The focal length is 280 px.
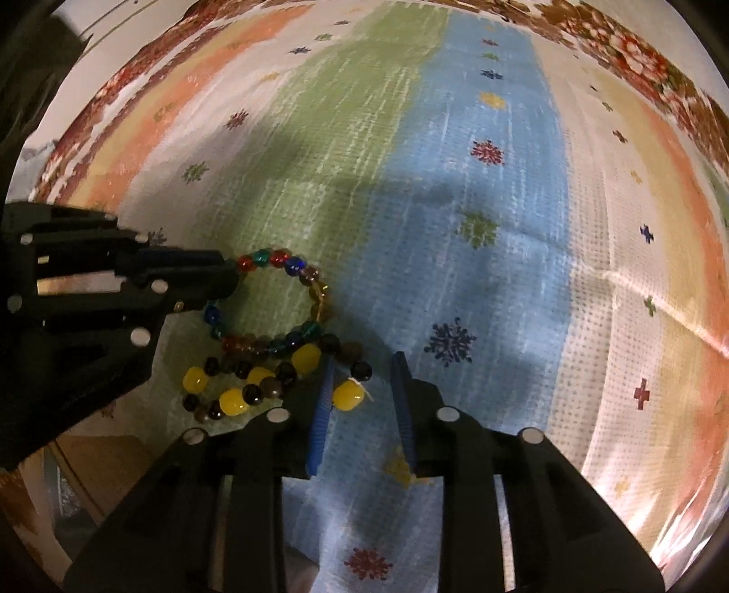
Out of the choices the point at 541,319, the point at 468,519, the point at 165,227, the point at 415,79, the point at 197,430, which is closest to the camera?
the point at 468,519

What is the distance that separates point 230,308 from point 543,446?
146 millimetres

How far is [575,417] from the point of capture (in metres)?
0.101

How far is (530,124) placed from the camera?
0.152m

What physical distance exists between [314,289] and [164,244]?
0.368 feet

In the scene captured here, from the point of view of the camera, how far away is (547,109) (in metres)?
0.157

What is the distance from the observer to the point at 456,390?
0.370ft

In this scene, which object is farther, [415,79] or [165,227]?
[415,79]

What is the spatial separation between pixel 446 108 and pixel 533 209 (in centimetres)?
9.4

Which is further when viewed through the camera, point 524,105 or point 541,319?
point 524,105

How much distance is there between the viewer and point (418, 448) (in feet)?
0.226

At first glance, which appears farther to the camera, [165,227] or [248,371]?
[165,227]

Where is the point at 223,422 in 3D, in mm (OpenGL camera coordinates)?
(-70, -62, -116)

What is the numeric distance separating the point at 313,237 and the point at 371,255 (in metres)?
0.032

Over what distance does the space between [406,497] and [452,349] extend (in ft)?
0.232

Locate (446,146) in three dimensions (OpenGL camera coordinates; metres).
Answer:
(0.050, 0.091, -0.149)

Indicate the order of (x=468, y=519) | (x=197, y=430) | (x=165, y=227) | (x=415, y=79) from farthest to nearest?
(x=415, y=79), (x=165, y=227), (x=197, y=430), (x=468, y=519)

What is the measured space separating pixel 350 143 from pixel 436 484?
189mm

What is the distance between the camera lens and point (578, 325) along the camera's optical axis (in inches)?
4.47

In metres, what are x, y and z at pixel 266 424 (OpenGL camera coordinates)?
(-0.029, -0.037, -0.073)

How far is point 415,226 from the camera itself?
13.5 centimetres

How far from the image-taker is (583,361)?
0.109 metres

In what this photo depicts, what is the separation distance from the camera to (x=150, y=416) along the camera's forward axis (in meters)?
0.118
